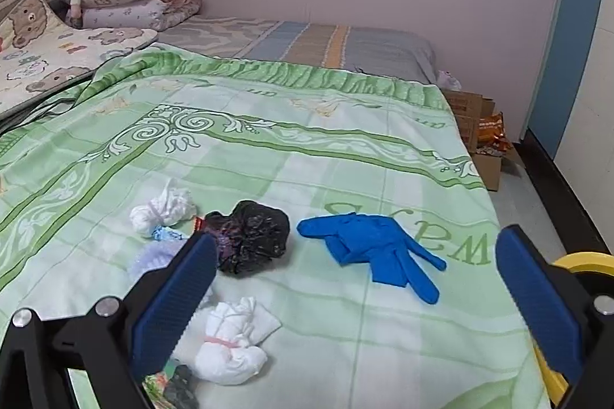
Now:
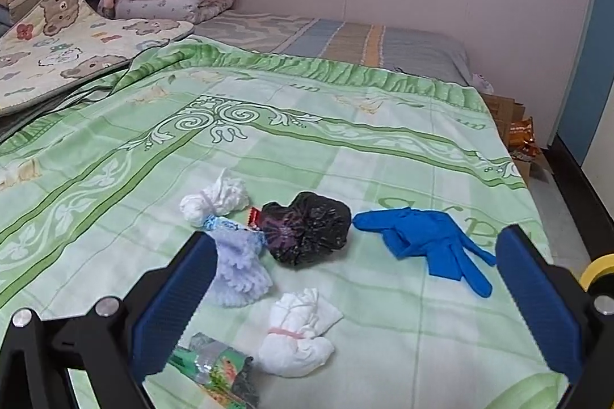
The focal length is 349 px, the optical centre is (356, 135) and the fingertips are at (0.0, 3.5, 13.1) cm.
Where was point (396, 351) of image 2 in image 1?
[334, 361]
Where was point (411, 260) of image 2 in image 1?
[355, 266]
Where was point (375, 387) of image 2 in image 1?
[311, 396]
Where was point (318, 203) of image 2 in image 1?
[255, 212]
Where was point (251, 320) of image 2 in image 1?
[191, 328]
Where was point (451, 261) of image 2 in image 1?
[395, 267]
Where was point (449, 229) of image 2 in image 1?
[394, 234]
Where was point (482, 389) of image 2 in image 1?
[425, 399]
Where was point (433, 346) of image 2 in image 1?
[373, 355]
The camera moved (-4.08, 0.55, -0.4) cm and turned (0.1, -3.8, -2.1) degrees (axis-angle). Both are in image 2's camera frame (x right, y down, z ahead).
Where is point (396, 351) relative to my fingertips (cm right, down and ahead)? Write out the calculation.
Same point in image 1: (334, 361)
Lens distortion: too large to triangulate
Depth by eye ≈ 24.0 cm
Right of the camera ≈ 3.3 cm
Down from the camera ≈ 17.4 cm
Offset = (right, down, depth) - fingertips = (3.3, 17.4, 24.0) - (0.0, 3.5, 13.1) = (3.3, 13.9, 10.9) cm
Would the fingertips close on that exact spot? no
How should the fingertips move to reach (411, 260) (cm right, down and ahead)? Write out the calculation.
Same point in image 1: (355, 266)
Lens distortion: too large to triangulate
Depth by eye ≈ 34.3 cm
Right of the camera ≈ 5.8 cm
Down from the camera ≈ 13.0 cm
Offset = (right, down, depth) - fingertips = (5.8, 13.0, 34.3) - (0.0, 3.5, 13.1) = (5.8, 9.5, 21.2) cm
Would the fingertips close on that exact spot? no
